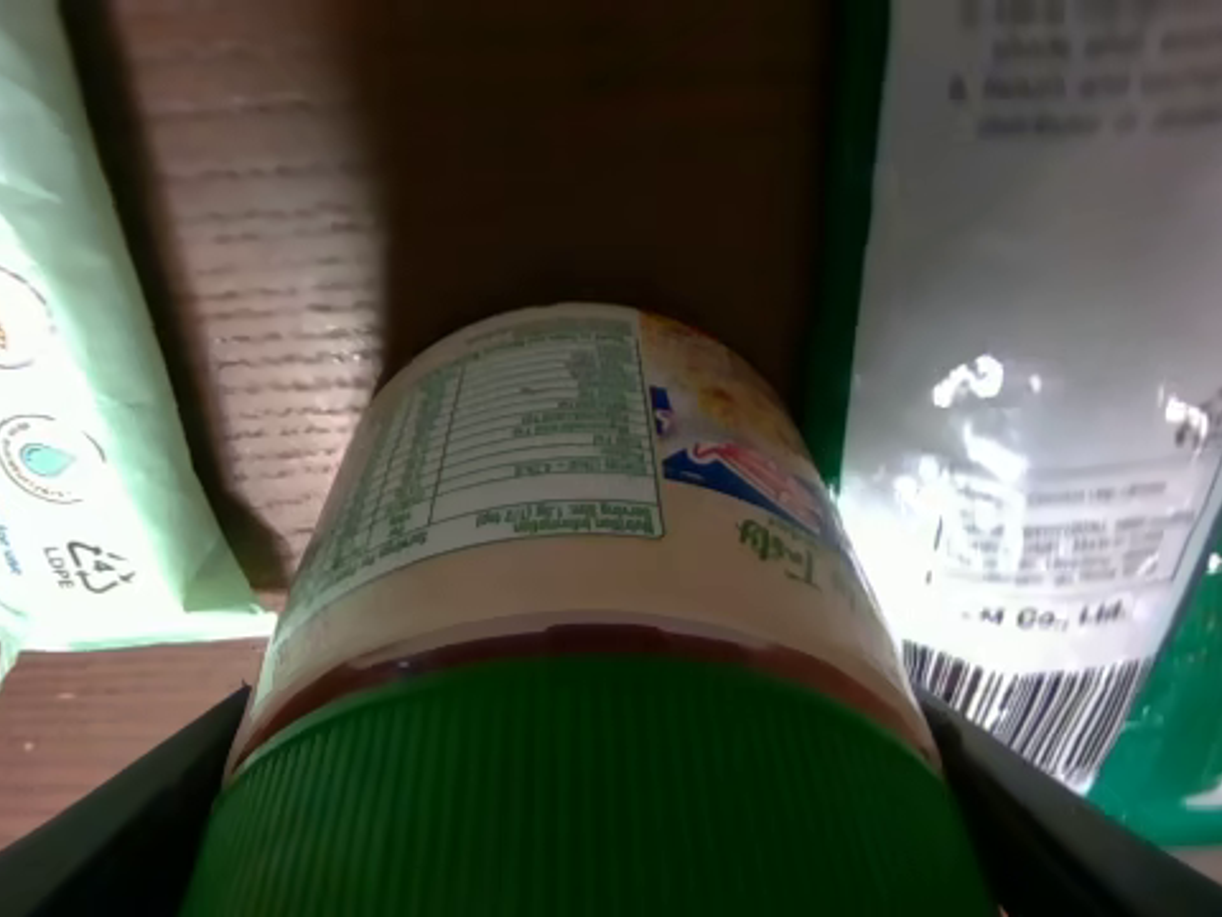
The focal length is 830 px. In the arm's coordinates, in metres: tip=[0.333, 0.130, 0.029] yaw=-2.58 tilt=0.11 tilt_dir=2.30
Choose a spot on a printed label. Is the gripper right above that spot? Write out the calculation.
Printed label: at (576, 510)
Going straight down, the gripper lands at: (564, 619)
Gap right in the image ~ 0.001 m
Gap up in the image ~ 0.039 m
Image right, in the arm's axes = (cos(yaw), sin(yaw)) = (cos(-2.58), sin(-2.58)) = (-0.846, -0.533)
Image up, in the arm's axes = (-sin(yaw), cos(yaw)) = (0.533, -0.846)
Move = gap right * image right + gap up * image up = 0.001 * (-0.846, -0.533) + 0.039 * (0.533, -0.846) = (0.020, -0.034) m
Goal = tip + move = (0.333, 0.130) + (0.020, -0.034) = (0.353, 0.096) m
Length of the move = sqrt(0.020**2 + (-0.034)**2) = 0.039 m
Lined up (within 0.02 m)? 0.039 >= 0.02, so no
